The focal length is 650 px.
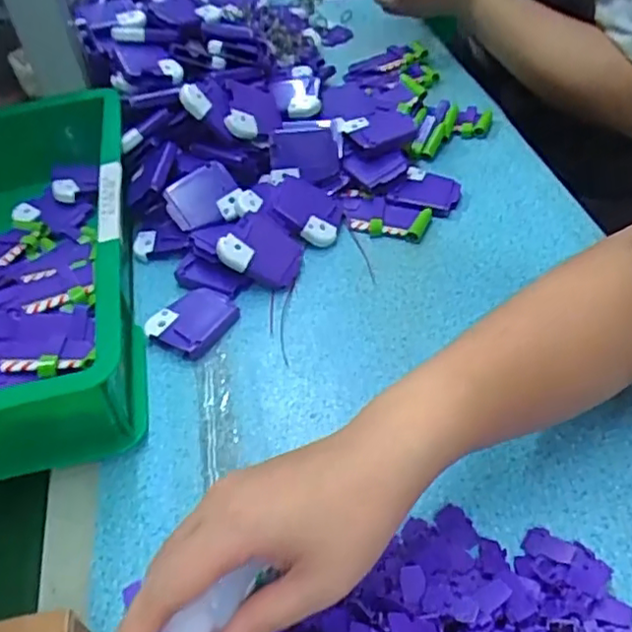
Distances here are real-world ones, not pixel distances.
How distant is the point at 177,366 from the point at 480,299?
236 mm

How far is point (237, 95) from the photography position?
55.4 cm

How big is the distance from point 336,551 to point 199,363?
0.765ft

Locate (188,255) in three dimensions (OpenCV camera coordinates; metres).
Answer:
(-0.103, -0.049, 0.520)

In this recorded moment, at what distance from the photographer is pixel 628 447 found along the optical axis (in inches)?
15.75

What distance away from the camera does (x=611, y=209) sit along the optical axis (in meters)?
0.855

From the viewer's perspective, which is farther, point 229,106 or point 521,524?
point 229,106

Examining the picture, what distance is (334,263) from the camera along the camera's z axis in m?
0.532

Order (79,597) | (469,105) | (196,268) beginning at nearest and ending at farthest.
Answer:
1. (79,597)
2. (196,268)
3. (469,105)

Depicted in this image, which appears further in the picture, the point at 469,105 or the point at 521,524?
the point at 469,105

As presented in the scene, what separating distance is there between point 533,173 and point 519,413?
35.5 cm

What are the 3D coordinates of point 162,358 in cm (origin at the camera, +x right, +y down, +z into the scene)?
(-11.1, 3.1, 46.7)

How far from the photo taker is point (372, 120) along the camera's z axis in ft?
2.083

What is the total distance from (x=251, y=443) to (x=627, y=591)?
9.03 inches

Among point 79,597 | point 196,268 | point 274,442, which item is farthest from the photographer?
point 196,268

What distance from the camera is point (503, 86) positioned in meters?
0.895

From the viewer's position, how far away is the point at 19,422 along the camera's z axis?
39.3 centimetres

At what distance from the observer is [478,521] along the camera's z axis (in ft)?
1.218

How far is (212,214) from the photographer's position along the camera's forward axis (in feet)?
1.776

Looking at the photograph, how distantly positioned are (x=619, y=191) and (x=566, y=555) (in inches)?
24.74

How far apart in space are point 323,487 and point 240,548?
41 millimetres

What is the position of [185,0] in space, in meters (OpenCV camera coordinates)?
(-0.124, -0.301, 0.618)

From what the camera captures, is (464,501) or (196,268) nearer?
(464,501)
